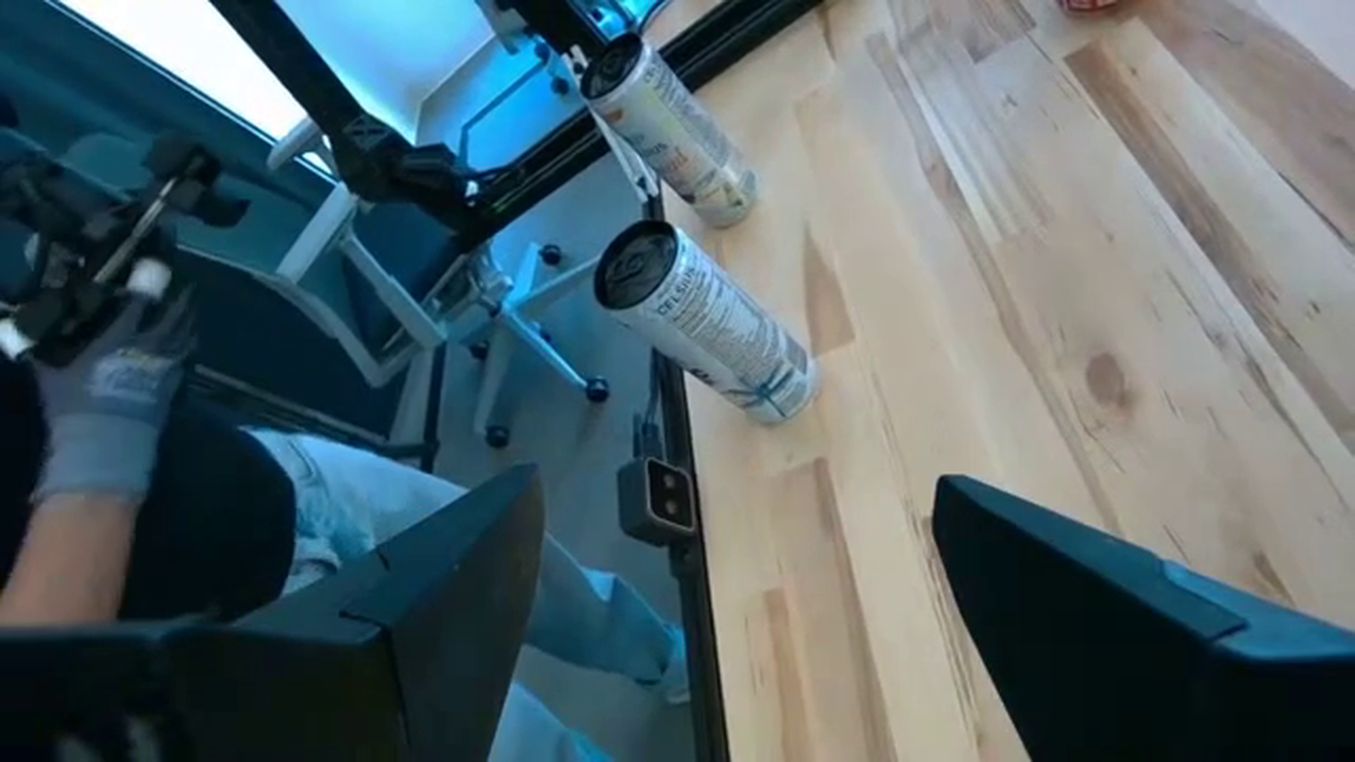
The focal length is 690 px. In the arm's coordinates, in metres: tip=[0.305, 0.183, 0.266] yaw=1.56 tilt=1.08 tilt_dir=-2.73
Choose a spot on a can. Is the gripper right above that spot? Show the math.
Can: pixel (665, 288)
Going straight down, the gripper lands at: (1105, 703)
Error right in the image ~ -0.117 m
Error up in the image ~ 0.183 m
Image right, in the arm's axes = (cos(yaw), sin(yaw)) = (cos(1.56), sin(1.56)) = (0.011, 1.000)
Image up, in the arm's axes = (-sin(yaw), cos(yaw)) = (-1.000, 0.011)
Move = error right * image right + error up * image up = -0.117 * (0.011, 1.000) + 0.183 * (-1.000, 0.011) = (-0.184, -0.115) m
Goal = tip + move = (0.305, 0.183) + (-0.184, -0.115) = (0.121, 0.068) m
Distance to move = sqrt((-0.184)**2 + (-0.115)**2) = 0.217 m
Lined up (within 0.02 m)? 0.217 >= 0.02, so no
